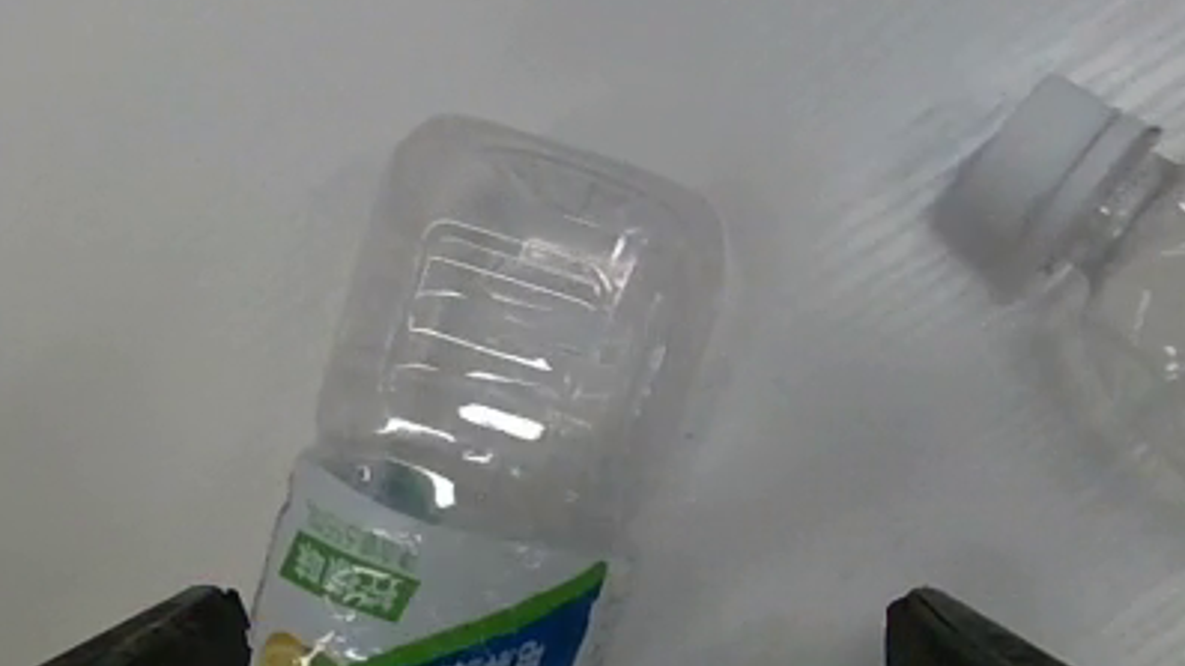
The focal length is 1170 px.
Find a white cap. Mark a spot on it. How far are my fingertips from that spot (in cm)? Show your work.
Where the fingertips would meet: pixel (561, 599), depth ≈ 14.9 cm
White cap: pixel (1067, 141), depth ≈ 20.9 cm
Ahead = object depth − fingertip depth = 20.9 − 14.9 = 6.0 cm
Right of the fingertips ≈ 8.9 cm
Down from the fingertips ≈ -7.6 cm
Total distance = √(ahead² + right² + down²) = √(6.0² + 8.9² + (-7.6)²) = 13.2 cm
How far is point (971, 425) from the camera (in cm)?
24.6
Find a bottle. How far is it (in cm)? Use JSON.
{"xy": [535, 276], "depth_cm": 20.2}
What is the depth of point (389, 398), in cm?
19.6
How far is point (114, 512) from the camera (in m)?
0.271
